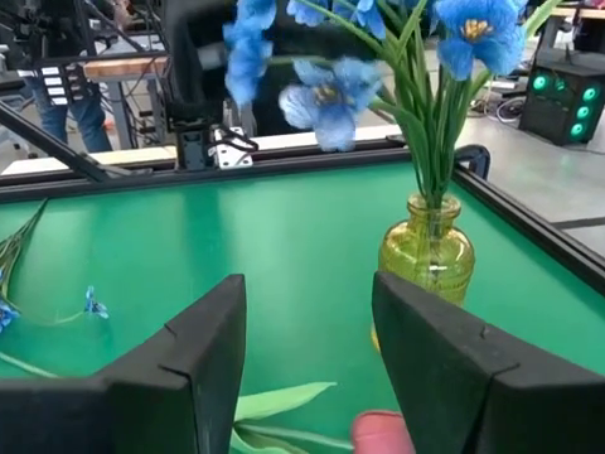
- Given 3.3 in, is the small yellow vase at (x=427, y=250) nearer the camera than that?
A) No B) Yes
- A
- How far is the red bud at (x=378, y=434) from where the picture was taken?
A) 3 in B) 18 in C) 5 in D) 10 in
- D
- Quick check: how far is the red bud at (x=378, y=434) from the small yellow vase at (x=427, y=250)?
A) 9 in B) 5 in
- B
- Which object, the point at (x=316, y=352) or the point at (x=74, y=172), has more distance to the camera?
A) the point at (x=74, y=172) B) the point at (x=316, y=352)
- A
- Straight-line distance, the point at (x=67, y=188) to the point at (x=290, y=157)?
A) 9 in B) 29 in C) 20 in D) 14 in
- D
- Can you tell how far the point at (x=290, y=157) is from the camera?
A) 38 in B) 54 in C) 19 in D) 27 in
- D
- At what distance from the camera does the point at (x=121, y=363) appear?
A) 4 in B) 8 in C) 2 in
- C
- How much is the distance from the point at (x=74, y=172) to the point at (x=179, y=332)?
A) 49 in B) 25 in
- B
